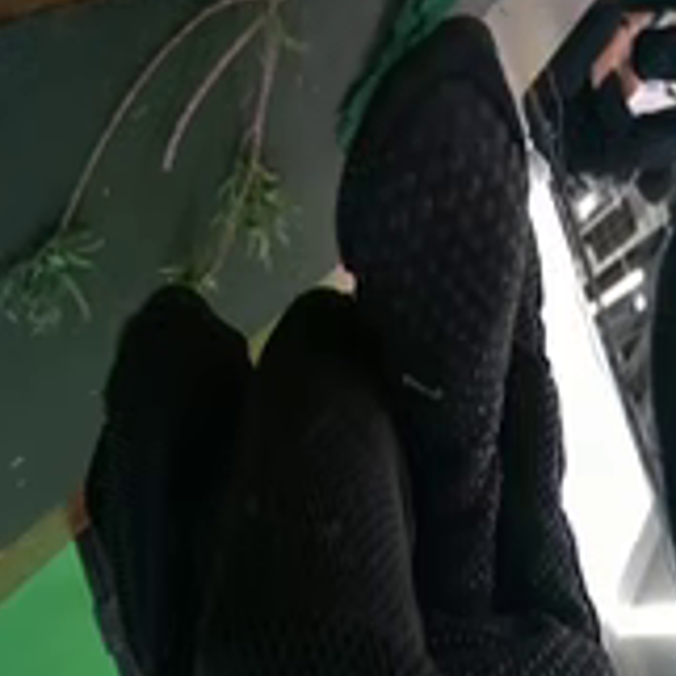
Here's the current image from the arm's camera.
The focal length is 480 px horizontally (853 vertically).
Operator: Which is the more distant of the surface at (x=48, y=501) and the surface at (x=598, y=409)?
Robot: The surface at (x=598, y=409)
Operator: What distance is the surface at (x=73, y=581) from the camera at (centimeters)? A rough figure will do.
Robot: 115 cm
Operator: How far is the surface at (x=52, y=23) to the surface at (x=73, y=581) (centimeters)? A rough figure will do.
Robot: 123 cm
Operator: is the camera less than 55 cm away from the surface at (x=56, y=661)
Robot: No
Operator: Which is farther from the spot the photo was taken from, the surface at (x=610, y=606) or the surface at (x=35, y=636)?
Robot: The surface at (x=610, y=606)
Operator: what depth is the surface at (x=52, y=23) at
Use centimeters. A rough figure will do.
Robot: 11 cm
